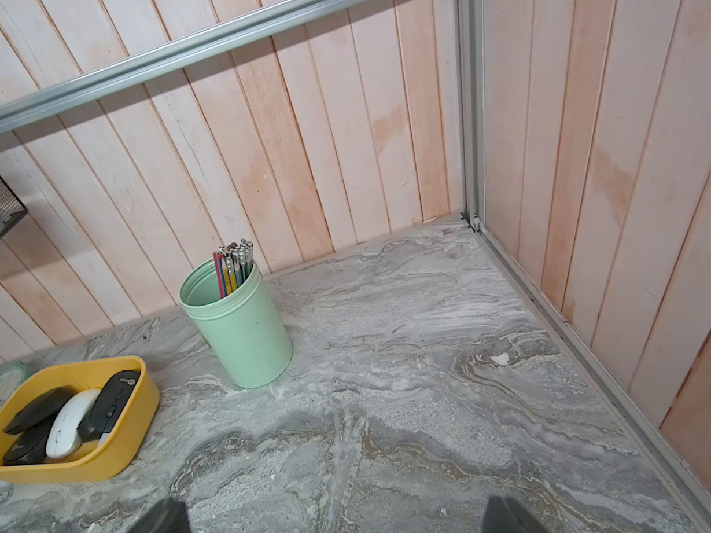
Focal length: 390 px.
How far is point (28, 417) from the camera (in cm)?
58.5
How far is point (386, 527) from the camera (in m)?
0.403
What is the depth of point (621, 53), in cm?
36.5
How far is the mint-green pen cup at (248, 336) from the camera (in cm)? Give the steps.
Actual size ≈ 18.6 cm
Opposite edges: (205, 263), (274, 378)
Apparent size = √((274 − 205)² + (378 − 263)²) = 134 px
Depth = focal length × actual size / apparent size = 390 × 18.6 / 134 = 54.1 cm
